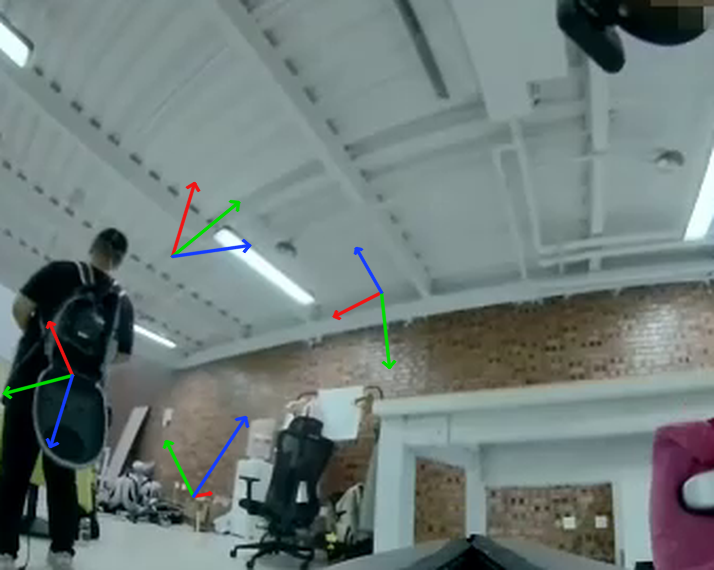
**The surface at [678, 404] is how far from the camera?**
0.27 m.

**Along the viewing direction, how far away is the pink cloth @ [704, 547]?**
0.07 m.

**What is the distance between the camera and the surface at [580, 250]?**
2.41 m.

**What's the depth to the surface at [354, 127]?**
2.42 m.

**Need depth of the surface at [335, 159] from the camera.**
2.48 m.

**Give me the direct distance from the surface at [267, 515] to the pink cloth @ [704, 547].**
2.56 m.

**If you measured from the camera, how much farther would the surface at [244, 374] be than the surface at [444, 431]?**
4.23 m.

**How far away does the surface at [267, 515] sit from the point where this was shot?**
1.97 m.

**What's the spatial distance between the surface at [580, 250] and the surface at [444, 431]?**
2.70 m.

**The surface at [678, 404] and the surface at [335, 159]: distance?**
2.53 m.

